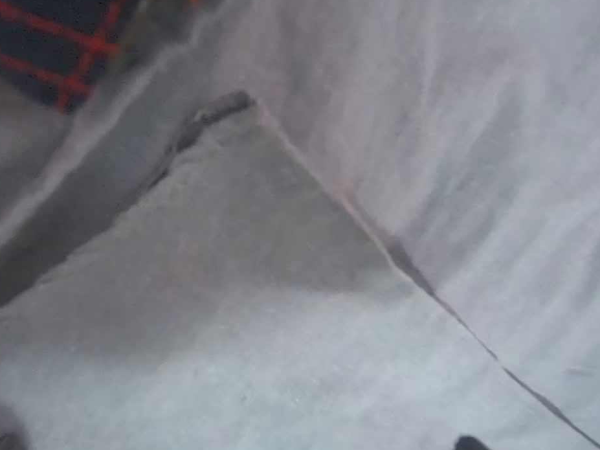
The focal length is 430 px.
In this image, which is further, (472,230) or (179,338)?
(472,230)

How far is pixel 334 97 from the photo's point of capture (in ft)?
0.39

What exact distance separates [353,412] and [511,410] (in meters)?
0.07

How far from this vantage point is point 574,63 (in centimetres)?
13.9

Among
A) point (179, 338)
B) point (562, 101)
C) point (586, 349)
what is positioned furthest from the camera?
point (586, 349)

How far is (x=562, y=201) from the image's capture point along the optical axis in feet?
0.50

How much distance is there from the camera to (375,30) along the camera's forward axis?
0.12m

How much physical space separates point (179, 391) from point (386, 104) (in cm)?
9.6

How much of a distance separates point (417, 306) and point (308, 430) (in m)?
0.05

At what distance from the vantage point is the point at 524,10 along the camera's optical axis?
12.8 cm

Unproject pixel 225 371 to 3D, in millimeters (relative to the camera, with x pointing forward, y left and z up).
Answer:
(129, 23, -41)

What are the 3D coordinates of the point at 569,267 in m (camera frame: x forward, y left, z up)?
(0.164, -0.089, -0.013)

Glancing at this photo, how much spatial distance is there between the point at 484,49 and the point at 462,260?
6.0 cm

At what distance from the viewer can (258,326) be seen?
0.425 feet

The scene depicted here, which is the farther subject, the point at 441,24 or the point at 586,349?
the point at 586,349

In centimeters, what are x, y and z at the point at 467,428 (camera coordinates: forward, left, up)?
(17.7, -6.1, -7.1)

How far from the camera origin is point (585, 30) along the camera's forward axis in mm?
137

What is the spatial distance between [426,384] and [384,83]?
0.322 ft

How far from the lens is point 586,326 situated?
0.580ft

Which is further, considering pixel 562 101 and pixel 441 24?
pixel 562 101

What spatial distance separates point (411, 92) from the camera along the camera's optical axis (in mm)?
125

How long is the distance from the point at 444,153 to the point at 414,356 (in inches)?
2.53

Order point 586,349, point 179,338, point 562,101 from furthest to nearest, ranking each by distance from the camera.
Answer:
point 586,349
point 562,101
point 179,338
